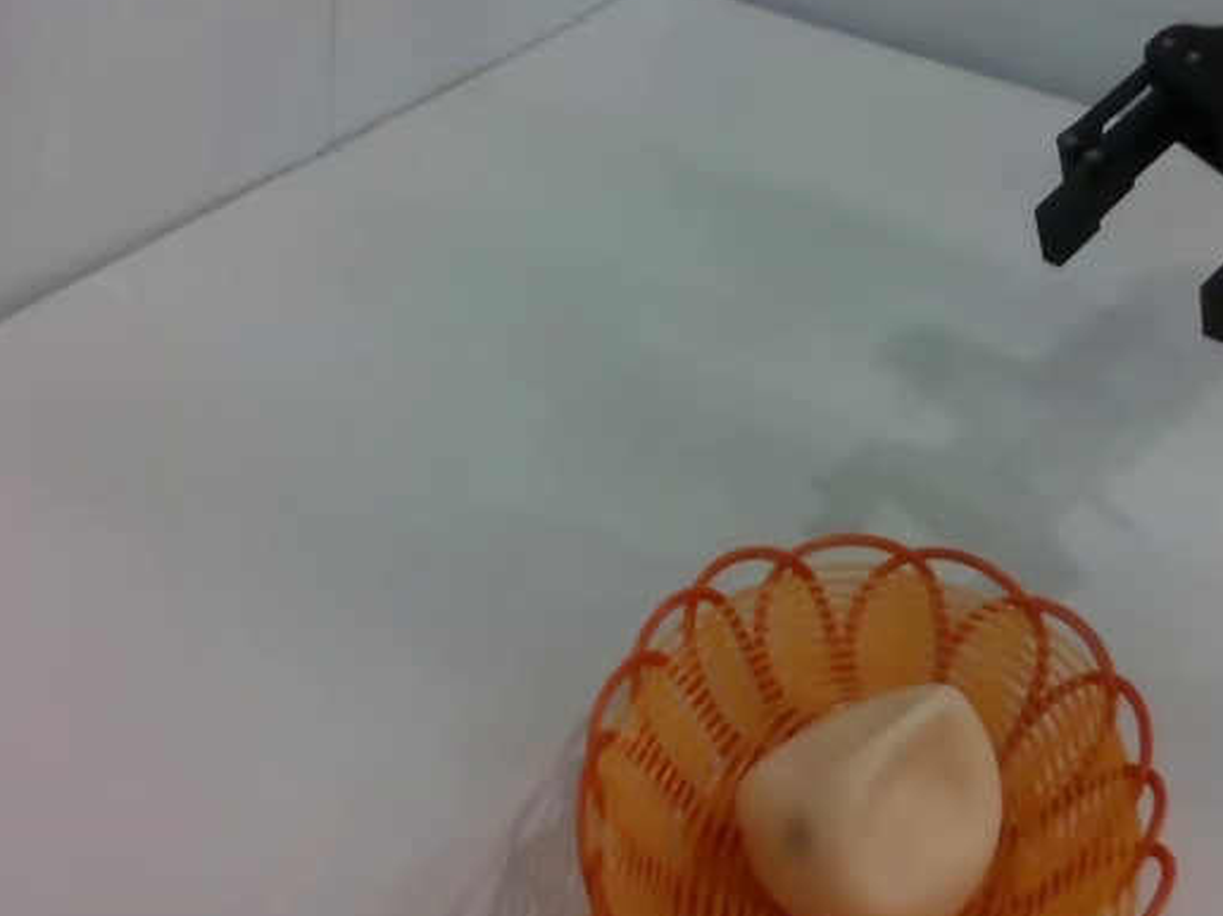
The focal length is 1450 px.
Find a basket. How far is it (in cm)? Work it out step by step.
Pixel: (738, 662)
Edges: (584, 772), (1157, 772)
Apparent size = 1157 - 584 = 573 px
Real size ≈ 14.0 cm
Depth = focal length × real size / apparent size = 1450 × 14.0 / 573 = 35.4 cm
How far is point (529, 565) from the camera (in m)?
0.452
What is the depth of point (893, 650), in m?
0.408
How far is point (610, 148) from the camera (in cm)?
71.3
